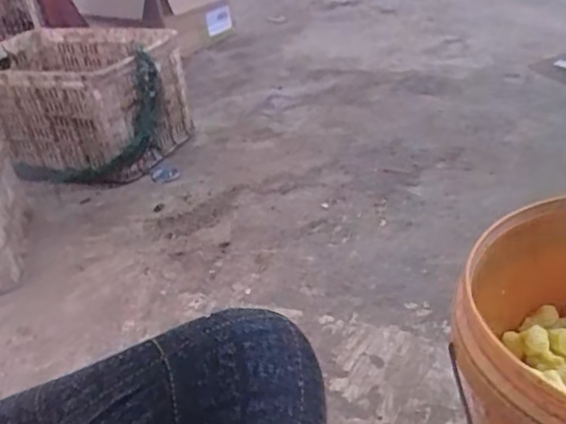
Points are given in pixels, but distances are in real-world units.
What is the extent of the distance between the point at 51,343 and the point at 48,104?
0.662 m

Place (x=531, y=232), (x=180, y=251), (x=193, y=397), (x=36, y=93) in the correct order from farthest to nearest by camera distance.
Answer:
(x=36, y=93) > (x=180, y=251) > (x=531, y=232) > (x=193, y=397)

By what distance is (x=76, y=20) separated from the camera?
69.69 inches

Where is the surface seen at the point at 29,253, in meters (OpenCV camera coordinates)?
(-0.530, 0.089, 1.299)

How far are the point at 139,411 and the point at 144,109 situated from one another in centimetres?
127.3

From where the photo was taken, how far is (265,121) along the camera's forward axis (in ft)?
5.526

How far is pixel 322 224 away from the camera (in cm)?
128.4

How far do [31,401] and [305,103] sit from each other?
153.6 cm

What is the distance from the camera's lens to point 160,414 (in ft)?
1.034

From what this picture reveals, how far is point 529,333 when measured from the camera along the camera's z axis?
2.056ft

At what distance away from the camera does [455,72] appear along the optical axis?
6.064ft

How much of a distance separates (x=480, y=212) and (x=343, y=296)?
15.48 inches

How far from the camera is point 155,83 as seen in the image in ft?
4.926

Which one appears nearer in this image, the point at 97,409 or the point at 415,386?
the point at 97,409

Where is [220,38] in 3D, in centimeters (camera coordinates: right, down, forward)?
(-22.5, -62.4, 224.1)

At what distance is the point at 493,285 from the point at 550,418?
25.4 centimetres

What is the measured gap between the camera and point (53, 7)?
179.5cm

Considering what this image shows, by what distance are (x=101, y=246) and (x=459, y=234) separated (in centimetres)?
73.2

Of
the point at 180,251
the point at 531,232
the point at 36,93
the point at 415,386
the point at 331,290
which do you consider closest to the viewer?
the point at 531,232

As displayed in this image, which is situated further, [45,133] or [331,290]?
[45,133]

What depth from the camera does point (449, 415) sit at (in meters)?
0.837

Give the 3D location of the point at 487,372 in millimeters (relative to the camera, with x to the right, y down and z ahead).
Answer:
(154, 121, 447)

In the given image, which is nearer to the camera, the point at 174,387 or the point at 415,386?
the point at 174,387
